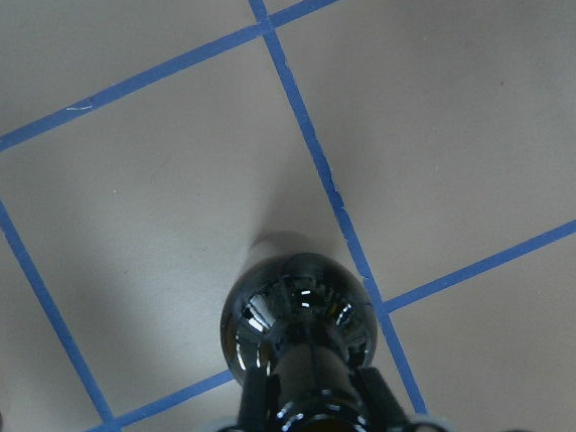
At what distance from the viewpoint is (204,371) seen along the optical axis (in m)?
0.380

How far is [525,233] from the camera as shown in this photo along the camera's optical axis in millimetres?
383

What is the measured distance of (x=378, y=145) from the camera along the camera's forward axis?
0.366m

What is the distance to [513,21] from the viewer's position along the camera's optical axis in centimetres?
36.0

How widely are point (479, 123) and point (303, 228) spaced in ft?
0.522

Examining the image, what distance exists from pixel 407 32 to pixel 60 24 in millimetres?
256

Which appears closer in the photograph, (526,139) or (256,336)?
(256,336)

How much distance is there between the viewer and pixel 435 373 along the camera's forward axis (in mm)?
393

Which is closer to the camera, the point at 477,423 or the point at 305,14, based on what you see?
the point at 305,14

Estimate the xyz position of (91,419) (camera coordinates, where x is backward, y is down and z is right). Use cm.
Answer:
(-37.9, 16.8, -16.2)

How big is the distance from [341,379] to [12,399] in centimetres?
34.6

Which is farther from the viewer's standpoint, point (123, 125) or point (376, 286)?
point (376, 286)

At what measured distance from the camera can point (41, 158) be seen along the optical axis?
350 mm

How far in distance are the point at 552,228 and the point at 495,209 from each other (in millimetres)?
50

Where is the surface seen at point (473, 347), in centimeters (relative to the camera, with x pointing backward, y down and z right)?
(-39.2, 11.0, 15.5)

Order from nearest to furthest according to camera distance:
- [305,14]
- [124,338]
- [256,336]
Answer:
[256,336], [305,14], [124,338]

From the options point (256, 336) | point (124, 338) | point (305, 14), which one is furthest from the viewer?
point (124, 338)

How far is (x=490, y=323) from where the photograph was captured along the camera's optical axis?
0.391 m

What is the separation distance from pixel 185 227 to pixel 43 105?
0.452 feet

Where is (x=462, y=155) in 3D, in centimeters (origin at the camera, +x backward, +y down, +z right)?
(-37.1, -4.7, 13.7)

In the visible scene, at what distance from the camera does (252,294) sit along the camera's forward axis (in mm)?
215

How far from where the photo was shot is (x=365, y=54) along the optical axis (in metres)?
0.356

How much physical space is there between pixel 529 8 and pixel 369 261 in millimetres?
227
